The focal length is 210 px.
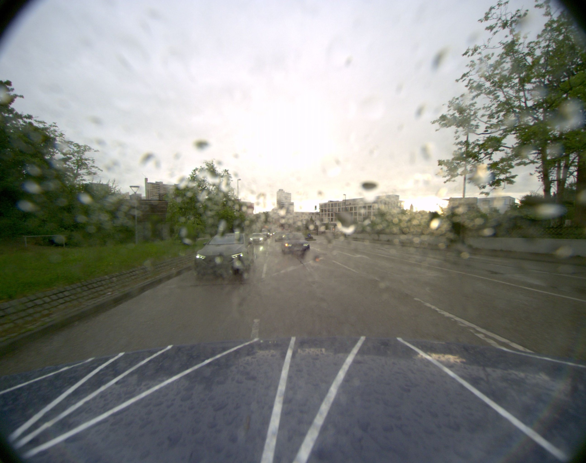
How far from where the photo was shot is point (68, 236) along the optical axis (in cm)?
1470

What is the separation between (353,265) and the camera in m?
9.38

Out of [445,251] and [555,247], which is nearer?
[555,247]

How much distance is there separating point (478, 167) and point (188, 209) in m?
38.4

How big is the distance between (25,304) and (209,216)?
111 feet

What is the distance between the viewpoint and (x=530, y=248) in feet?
40.7

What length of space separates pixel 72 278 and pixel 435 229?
24.3 metres

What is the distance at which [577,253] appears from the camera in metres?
10.5

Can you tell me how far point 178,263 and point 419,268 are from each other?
407 inches

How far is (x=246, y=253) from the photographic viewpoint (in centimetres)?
801

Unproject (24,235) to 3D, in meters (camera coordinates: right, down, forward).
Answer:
(-17.50, 0.09, 13.36)

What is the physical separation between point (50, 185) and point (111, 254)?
436 inches

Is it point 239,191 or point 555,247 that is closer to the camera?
point 555,247

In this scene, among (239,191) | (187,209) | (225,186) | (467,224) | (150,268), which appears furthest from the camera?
(225,186)

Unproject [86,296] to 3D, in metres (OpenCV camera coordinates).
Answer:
(-4.64, 1.40, 4.61)

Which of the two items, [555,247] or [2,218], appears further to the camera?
[2,218]

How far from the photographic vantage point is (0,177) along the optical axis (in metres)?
12.6

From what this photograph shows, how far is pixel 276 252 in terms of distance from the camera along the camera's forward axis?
1620 centimetres

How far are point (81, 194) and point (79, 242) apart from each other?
8.43 m

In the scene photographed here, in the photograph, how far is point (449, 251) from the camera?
1526 centimetres

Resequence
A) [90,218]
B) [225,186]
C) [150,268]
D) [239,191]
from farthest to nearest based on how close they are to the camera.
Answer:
[225,186], [239,191], [90,218], [150,268]

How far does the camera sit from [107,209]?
70.4 ft

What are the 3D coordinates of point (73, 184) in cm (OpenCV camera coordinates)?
(-2116, -472, 1971)
